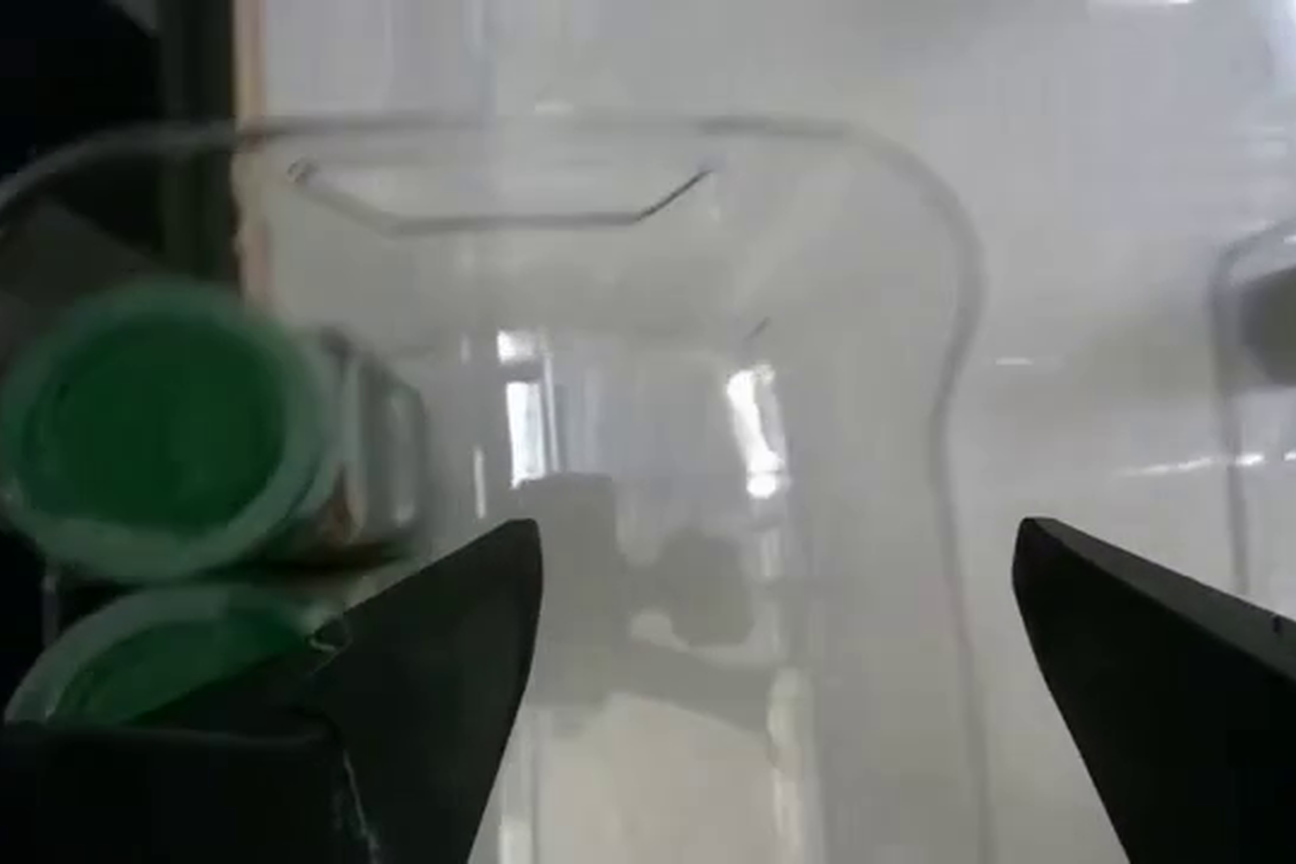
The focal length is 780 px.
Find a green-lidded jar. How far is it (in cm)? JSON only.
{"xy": [169, 639], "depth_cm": 11.1}
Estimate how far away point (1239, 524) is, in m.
0.281
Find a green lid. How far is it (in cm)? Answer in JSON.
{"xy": [159, 404], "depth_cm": 11.1}
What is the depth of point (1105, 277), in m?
0.282
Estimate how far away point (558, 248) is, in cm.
24.2
